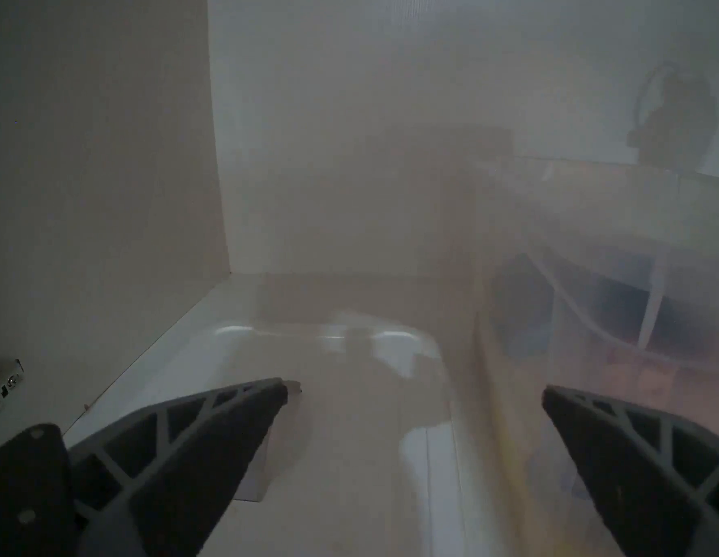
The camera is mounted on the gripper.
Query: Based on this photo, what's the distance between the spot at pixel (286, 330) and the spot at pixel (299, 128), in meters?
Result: Around 0.328 m, point to point.
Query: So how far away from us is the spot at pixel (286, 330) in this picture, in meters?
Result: I'd say 0.503 m.
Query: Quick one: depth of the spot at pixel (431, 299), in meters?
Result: It's 0.602 m away.
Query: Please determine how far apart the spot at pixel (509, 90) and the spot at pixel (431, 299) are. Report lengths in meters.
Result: Just about 0.351 m.
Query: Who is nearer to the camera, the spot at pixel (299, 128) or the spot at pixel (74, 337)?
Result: The spot at pixel (74, 337) is closer.
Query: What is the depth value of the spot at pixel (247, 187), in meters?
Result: Somewhere near 0.671 m.
